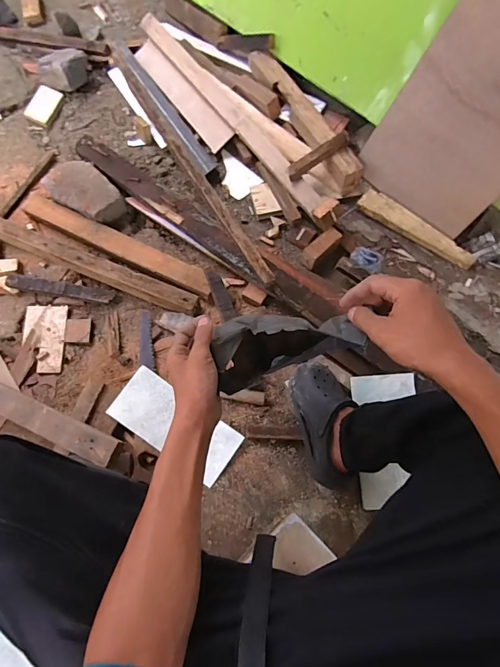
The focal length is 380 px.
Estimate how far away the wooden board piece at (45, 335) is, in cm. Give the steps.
Opposite edges: (47, 305), (41, 374)
True span: about 17.3 cm
Span in pixels = sqrt((47 - 41)^2 + (374 - 305)^2) = 69 px
Depth = focal length * true span / span in pixels = 380 * 17.3 / 69 = 95.3 cm
